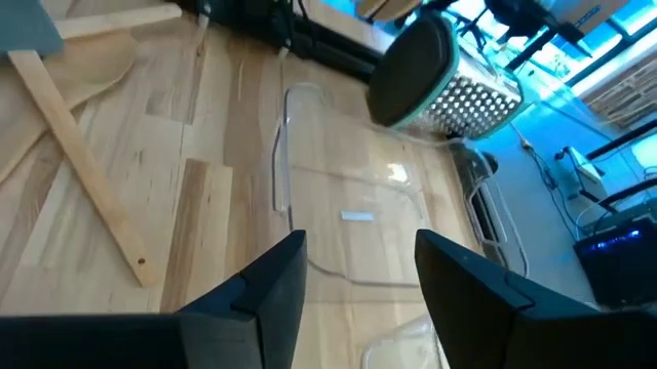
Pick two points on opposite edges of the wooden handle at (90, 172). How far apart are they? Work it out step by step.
True size ≈ 21.5 cm
Opposite edges: (20, 50), (153, 282)
Size in pixels = √((153 - 20)² + (282 - 50)²) = 267 px
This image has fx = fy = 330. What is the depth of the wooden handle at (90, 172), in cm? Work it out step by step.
Distance = focal length · true size / size in pixels = 330 · 21.5 / 267 = 26.6 cm
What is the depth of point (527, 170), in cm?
278.6
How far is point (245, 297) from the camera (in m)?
0.062
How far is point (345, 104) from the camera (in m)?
0.484
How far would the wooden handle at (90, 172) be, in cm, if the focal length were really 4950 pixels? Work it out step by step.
Distance = focal length · true size / size in pixels = 4950 · 21.5 / 267 = 398.6 cm
